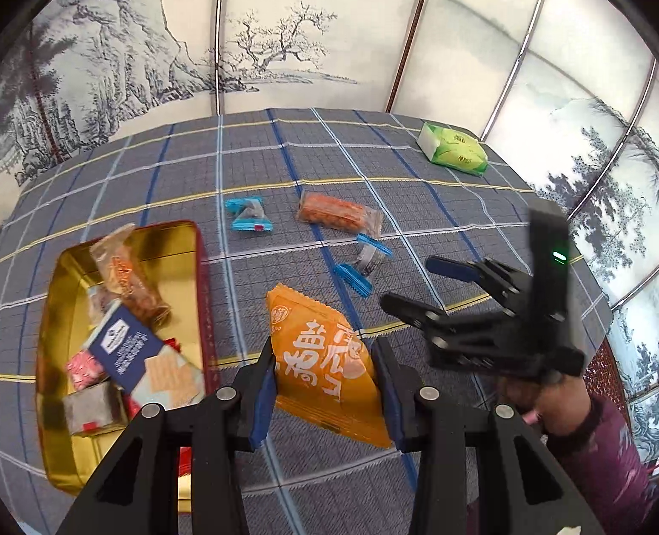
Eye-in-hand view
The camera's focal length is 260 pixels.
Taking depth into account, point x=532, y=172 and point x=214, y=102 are 111.9 cm apart.
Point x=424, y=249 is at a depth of 30.6 cm.
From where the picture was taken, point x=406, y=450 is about 6.1 cm away.
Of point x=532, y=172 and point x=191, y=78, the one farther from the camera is point x=532, y=172.
